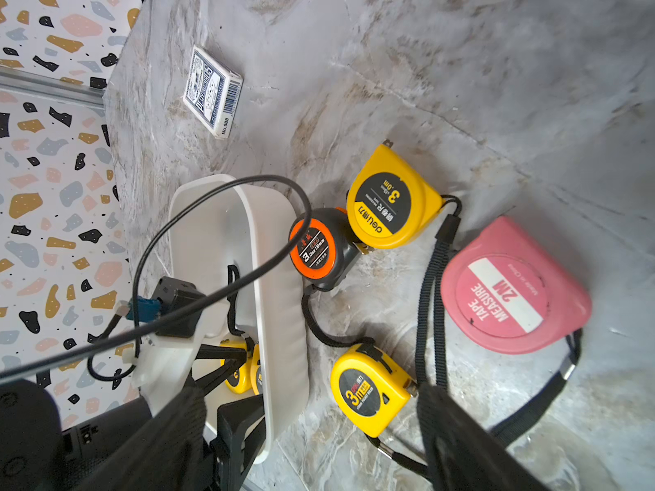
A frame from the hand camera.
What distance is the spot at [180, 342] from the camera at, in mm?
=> Depth: 186 millimetres.
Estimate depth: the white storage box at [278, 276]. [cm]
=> Looks like 22.8 centimetres.
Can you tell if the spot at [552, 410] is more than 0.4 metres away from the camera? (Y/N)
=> N
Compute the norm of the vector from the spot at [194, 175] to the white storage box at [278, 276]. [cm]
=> Approximately 25.0 centimetres.
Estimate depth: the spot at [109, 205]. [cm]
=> Its depth is about 66.9 centimetres.
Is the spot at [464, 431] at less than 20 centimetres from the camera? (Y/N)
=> Y
